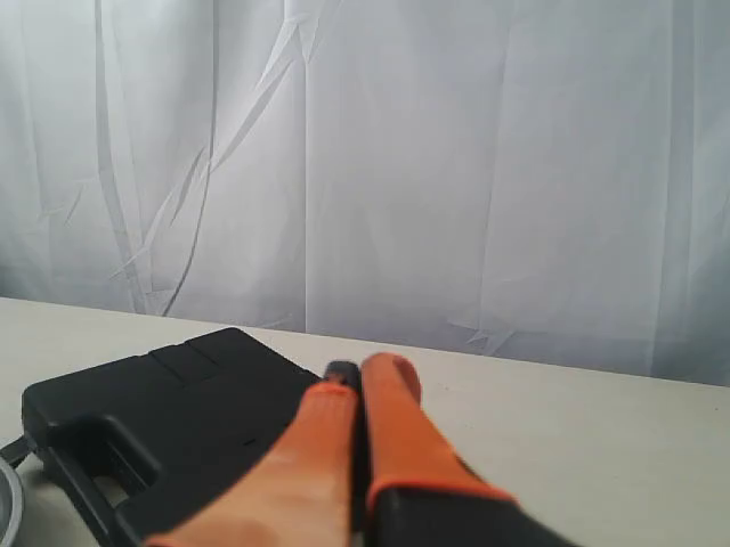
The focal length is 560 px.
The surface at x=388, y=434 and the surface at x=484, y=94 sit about 66 centimeters from each other.
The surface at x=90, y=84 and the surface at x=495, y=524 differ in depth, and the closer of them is the surface at x=495, y=524.
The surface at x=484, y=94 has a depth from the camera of 69 centimeters.
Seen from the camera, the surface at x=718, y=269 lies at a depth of 67 centimeters.
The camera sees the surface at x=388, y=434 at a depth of 9 centimeters.
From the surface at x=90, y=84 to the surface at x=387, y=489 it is 88 centimeters.
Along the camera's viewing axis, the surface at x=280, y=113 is 76 centimeters out.
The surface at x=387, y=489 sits 7 centimeters from the camera.
